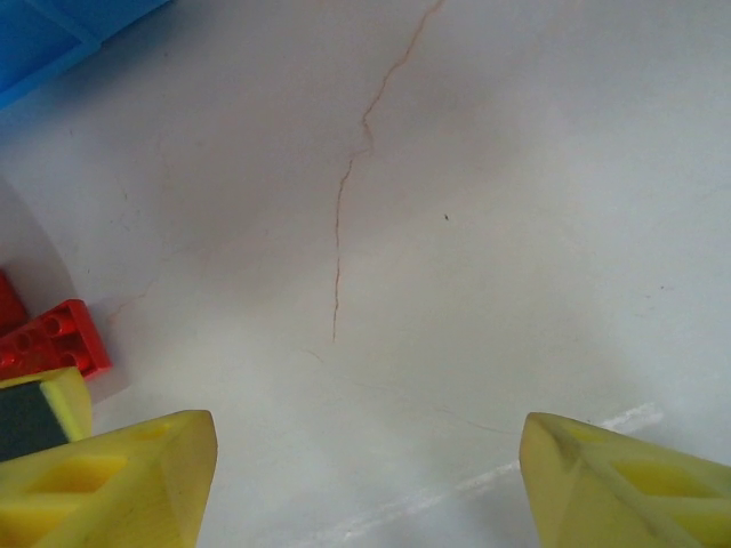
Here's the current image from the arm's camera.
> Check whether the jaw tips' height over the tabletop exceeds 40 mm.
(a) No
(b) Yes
b
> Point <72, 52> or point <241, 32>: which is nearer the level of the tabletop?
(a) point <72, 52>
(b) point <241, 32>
b
